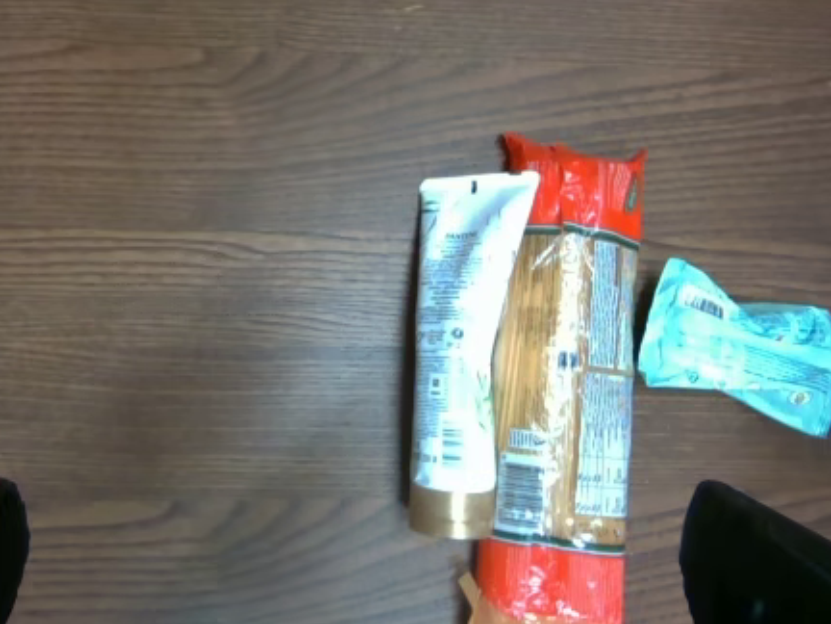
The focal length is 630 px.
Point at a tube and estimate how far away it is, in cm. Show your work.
Pixel: (476, 207)
Opposite edges: (432, 533), (480, 176)
Apparent span = sqrt((480 - 432)**2 + (533 - 176)**2) = 360 px
Physical span ~ 20.8 cm
Distance from the camera = focal length * physical span / apparent span = 630 * 20.8 / 360 = 36.4 cm
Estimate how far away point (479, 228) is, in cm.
36.5
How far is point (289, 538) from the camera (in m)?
0.373
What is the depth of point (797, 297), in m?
0.419
